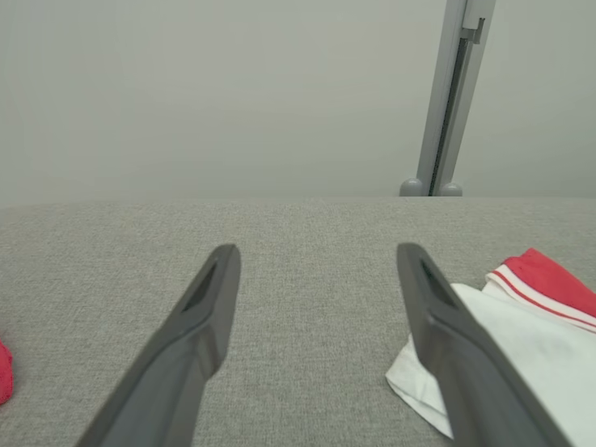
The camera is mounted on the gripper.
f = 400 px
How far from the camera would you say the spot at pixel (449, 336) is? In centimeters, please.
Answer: Approximately 7.5 cm.
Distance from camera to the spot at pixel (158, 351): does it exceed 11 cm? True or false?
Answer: false
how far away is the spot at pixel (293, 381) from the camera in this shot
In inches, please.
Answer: Roughly 8.0 in.
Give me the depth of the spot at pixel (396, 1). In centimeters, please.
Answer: 56.2 cm from the camera.
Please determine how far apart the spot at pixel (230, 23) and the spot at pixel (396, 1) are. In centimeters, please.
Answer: The distance is about 24.4 cm.
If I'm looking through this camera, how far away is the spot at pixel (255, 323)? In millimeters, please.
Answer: The depth is 237 mm.
